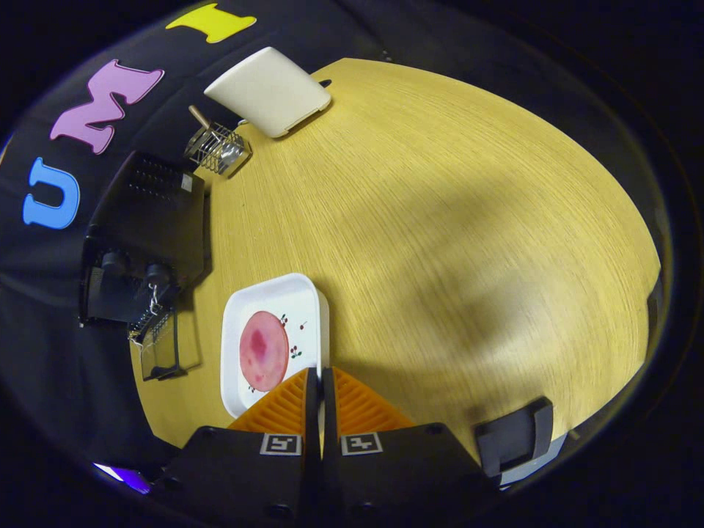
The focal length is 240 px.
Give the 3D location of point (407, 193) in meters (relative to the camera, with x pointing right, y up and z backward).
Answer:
(0.049, 0.070, -0.196)

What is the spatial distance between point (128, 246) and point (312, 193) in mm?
235

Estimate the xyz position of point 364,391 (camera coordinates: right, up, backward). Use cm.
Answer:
(0.9, -7.6, -10.9)

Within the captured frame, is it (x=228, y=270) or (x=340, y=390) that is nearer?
(x=340, y=390)

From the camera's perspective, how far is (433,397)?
0.466 ft

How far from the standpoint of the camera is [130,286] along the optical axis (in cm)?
37.2

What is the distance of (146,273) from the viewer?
0.228 meters

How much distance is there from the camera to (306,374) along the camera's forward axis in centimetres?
12.8

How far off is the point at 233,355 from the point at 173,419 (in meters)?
0.386

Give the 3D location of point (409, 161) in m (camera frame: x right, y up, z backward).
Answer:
(0.056, 0.110, -0.203)

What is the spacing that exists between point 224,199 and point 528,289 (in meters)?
0.422

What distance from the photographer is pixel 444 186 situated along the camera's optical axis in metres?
0.182

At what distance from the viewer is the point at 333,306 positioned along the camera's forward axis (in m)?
0.198

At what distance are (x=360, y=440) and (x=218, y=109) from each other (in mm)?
806

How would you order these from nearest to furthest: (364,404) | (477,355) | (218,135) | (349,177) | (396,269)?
(364,404) < (477,355) < (396,269) < (349,177) < (218,135)

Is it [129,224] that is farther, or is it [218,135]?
[218,135]

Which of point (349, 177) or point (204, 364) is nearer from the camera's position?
point (349, 177)

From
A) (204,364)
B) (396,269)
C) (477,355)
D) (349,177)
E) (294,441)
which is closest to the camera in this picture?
(294,441)

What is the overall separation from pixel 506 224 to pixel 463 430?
0.178 metres

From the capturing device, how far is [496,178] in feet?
0.529

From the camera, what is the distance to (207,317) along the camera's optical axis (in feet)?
0.936

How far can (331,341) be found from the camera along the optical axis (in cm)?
18.9

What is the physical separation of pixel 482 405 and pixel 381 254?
0.516 feet
